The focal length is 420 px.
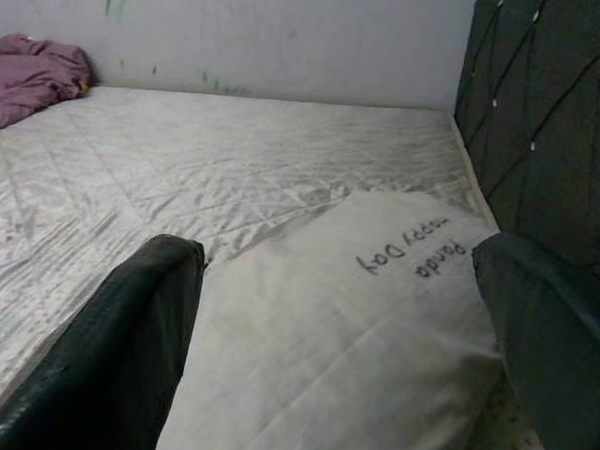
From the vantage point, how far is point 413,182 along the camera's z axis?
2.994 feet

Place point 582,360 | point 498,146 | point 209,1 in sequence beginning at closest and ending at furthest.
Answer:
point 582,360 → point 498,146 → point 209,1

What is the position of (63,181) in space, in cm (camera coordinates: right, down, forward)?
(-50.0, -9.3, 91.3)

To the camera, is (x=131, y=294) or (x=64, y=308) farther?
(x=64, y=308)

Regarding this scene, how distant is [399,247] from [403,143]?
0.684 metres

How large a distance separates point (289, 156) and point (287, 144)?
0.212 feet

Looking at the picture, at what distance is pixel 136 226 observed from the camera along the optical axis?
2.538 ft

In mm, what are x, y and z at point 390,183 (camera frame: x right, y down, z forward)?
(193, -89, 908)

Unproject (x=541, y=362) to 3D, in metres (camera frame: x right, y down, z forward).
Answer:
(0.044, 0.025, 0.076)

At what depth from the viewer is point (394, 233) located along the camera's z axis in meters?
0.478

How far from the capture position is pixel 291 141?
3.582ft

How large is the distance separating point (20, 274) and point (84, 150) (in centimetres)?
46.8

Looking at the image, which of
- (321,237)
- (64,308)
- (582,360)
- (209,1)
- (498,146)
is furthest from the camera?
(209,1)

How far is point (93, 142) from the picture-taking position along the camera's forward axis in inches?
42.55

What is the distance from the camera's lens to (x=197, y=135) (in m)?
1.122

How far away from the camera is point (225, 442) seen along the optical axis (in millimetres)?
291

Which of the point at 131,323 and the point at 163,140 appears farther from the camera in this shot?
the point at 163,140

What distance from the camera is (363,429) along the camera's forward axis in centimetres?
30.7

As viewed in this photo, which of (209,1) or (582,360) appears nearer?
(582,360)

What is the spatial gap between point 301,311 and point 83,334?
0.321 metres

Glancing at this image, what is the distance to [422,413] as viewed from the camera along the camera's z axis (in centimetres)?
33.5

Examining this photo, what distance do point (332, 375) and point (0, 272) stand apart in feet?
1.949

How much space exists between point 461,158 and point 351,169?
27.4 cm
